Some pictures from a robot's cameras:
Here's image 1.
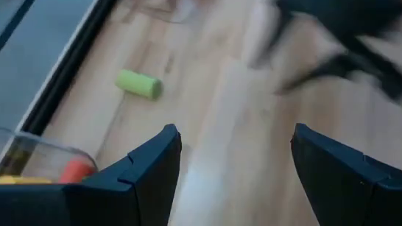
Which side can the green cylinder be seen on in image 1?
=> left
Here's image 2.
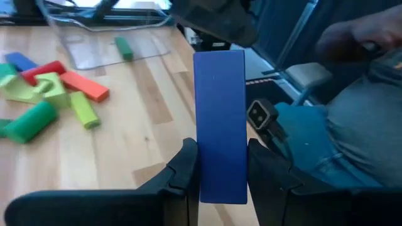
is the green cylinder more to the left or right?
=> left
